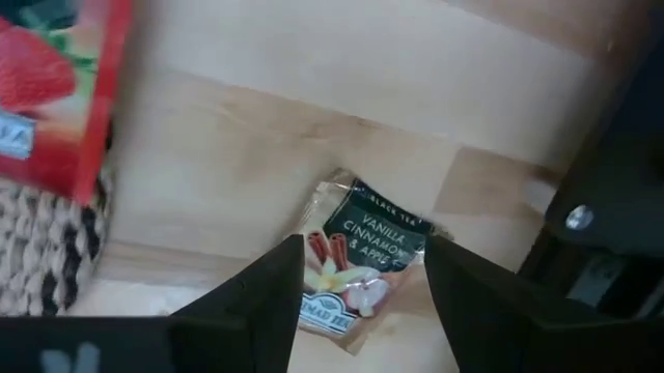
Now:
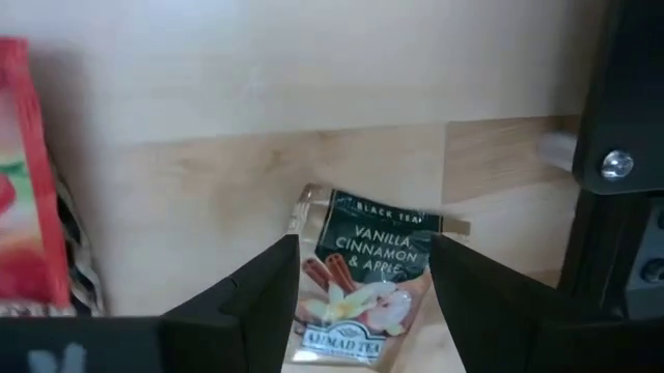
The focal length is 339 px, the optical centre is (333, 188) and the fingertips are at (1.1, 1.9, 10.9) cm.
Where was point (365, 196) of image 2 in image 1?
[376, 187]
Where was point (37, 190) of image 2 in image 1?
[98, 90]
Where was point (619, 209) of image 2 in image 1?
[564, 256]
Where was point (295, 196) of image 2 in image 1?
[322, 172]
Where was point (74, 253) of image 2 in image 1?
[102, 158]
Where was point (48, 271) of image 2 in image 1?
[76, 168]
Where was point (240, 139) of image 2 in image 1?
[286, 101]
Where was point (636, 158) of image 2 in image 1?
[594, 215]
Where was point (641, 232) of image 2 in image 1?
[575, 279]
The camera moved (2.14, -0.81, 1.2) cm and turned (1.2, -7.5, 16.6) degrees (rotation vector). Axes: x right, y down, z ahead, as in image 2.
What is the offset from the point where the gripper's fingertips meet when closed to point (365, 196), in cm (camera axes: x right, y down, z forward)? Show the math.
Match in image 1: (376, 187)
Lens distortion: small
With the camera's turn undone = (376, 187) rotated by (-1.2, 7.5, -16.6) degrees = (420, 175)
Disparity in x = 420 - 365 = 55 px
Pixels from centre = 420 - 333 = 87 px
Depth = (focal length * move right - pixels from centre * move ahead) / disparity = (339 * 2.14 - 87 * 1.2) / 55 = (725.46 - 104.4) / 55 = 621.06 / 55 = 11.3 cm
Right of the camera = (x - centre x) * depth / focal length = (365 - 333) * 11.3 / 339 = 1.1 cm
Down from the camera = (y - centre y) * depth / focal length = (196 - 188) * 11.3 / 339 = 0.3 cm
From the fingertips = (right, down, depth) - fingertips = (1.1, 0.3, 11.3) - (1.1, 1.9, 10.9) = (0.0, -1.6, 0.4) cm
Would the fingertips close on that exact spot? maybe
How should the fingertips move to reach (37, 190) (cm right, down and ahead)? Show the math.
Match in image 1: (98, 90)
Lens distortion: small
With the camera's turn undone = (98, 90) rotated by (-1.2, 7.5, -16.6) degrees = (144, 164)
Disparity in x = 144 - 37 = 107 px
Pixels from centre = 144 - 333 = -189 px
Depth = (focal length * move right - pixels from centre * move ahead) / disparity = (339 * 2.14 - (-189) * 1.2) / 107 = (725.46 - (-226.8)) / 107 = 952.26 / 107 = 8.9 cm
Right of the camera = (x - centre x) * depth / focal length = (37 - 333) * 8.9 / 339 = -7.8 cm
Down from the camera = (y - centre y) * depth / focal length = (190 - 188) * 8.9 / 339 = 0.1 cm
From the fingertips = (right, down, depth) - fingertips = (-7.8, 0.1, 8.9) - (1.1, 1.9, 10.9) = (-8.9, -1.8, -2.0) cm
Would the fingertips close on that exact spot? no
